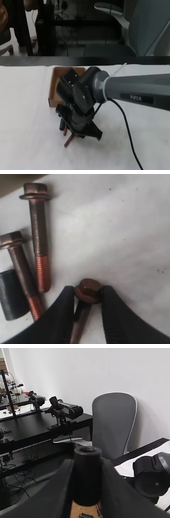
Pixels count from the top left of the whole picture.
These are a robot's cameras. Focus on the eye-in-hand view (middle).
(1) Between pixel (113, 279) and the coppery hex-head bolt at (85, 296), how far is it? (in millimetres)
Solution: The actual distance between the coppery hex-head bolt at (85, 296) and pixel (113, 279) is close to 22 millimetres.
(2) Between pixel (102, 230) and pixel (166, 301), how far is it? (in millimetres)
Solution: The actual distance between pixel (166, 301) and pixel (102, 230) is close to 61 millimetres.
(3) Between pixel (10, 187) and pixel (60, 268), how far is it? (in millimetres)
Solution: The actual distance between pixel (60, 268) and pixel (10, 187) is close to 65 millimetres.
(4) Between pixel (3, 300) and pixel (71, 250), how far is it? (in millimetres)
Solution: The actual distance between pixel (71, 250) and pixel (3, 300) is close to 60 millimetres.
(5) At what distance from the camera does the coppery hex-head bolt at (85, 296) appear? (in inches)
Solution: From where the picture was taken, the coppery hex-head bolt at (85, 296) is about 4.5 inches away.
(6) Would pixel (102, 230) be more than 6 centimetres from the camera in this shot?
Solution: Yep
